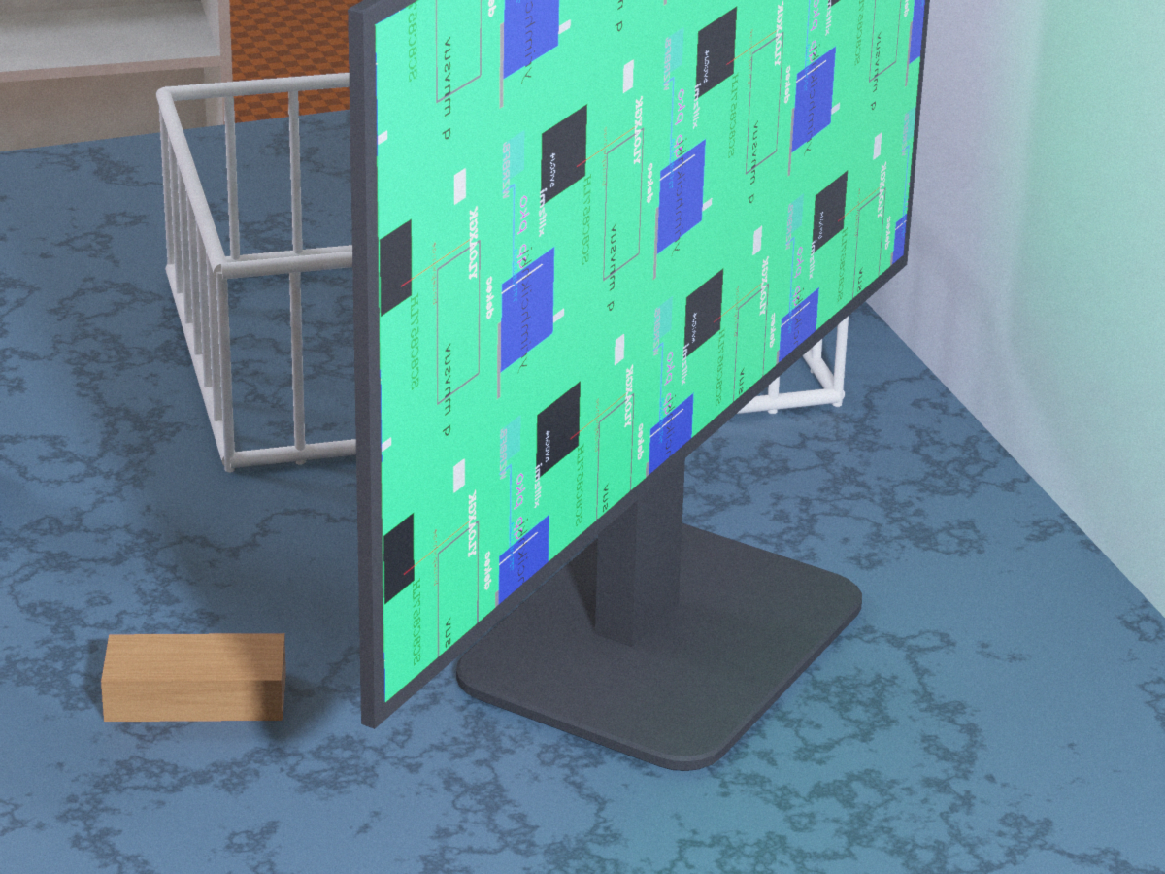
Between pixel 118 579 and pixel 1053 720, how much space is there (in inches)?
22.10

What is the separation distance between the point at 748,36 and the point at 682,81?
0.236 feet

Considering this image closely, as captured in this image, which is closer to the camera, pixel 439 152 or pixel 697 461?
pixel 439 152

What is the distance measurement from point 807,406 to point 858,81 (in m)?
0.30

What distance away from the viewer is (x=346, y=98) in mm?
4511

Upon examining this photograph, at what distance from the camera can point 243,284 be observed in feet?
6.94

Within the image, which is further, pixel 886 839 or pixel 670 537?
pixel 670 537

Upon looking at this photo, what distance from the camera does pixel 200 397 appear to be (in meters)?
1.97

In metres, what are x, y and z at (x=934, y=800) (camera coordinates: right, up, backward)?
(0.191, -0.198, -1.602)

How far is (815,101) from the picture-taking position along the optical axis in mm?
1693

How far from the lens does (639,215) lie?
1537 mm

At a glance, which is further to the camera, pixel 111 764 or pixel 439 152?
pixel 111 764

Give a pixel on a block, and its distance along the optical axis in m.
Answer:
[194, 677], 1.640 m

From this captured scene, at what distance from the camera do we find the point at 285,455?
1.89m

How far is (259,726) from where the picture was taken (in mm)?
1648

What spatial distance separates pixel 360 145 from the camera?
1.29 m

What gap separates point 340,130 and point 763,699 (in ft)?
2.77

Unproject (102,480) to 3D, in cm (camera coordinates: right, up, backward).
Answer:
(-30.5, -2.7, -187.5)
